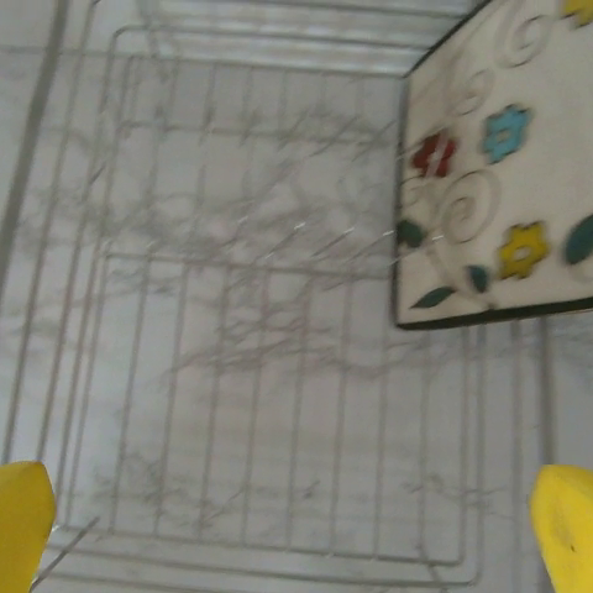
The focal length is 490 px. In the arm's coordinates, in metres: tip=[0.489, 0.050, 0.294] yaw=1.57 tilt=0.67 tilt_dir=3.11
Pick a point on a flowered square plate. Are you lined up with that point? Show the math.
Flowered square plate: pixel (549, 173)
Spot straight below the gripper: (286, 435)
Gap right in the picture ≈ 0.139 m
Gap up in the picture ≈ 0.139 m
Picture right, in the arm's axes = (cos(yaw), sin(yaw)) = (cos(1.57), sin(1.57)) = (0.001, 1.000)
Picture up, in the arm's axes = (-sin(yaw), cos(yaw)) = (-1.000, 0.001)
Move = gap right × picture right + gap up × picture up = 0.139 × (0.001, 1.000) + 0.139 × (-1.000, 0.001) = (-0.139, 0.139) m
Goal = tip + move = (0.489, 0.050) + (-0.139, 0.139) = (0.350, 0.189) m
Distance to move = √((-0.139)² + 0.139²) = 0.197 m
Lined up (within 0.02 m)? 0.197 ≥ 0.02, so no
